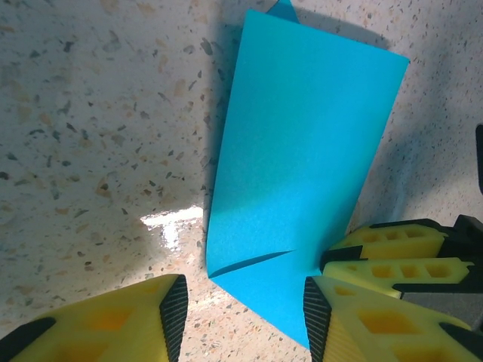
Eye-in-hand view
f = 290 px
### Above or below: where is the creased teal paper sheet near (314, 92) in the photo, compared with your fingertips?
Above.

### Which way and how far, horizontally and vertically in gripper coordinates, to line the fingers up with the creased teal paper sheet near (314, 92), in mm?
Right by 27 mm, up by 51 mm.

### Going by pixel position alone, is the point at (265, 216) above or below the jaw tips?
Above.

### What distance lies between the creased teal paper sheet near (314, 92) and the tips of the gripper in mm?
78 mm.

